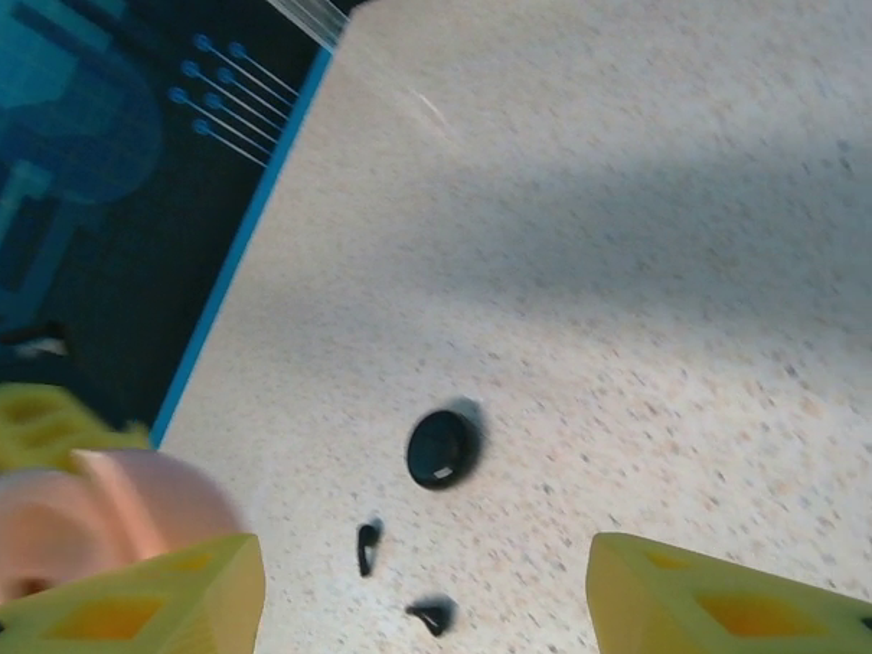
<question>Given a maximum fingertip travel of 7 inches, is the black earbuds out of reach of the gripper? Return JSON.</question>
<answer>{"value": true}</answer>
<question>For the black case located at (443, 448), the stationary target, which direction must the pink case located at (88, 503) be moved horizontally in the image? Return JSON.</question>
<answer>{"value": "right"}</answer>
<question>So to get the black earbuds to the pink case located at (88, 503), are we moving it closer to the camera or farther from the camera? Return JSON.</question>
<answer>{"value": "closer"}</answer>
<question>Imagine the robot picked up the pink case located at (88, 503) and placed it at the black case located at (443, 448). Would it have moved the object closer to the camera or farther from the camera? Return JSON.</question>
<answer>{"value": "farther"}</answer>
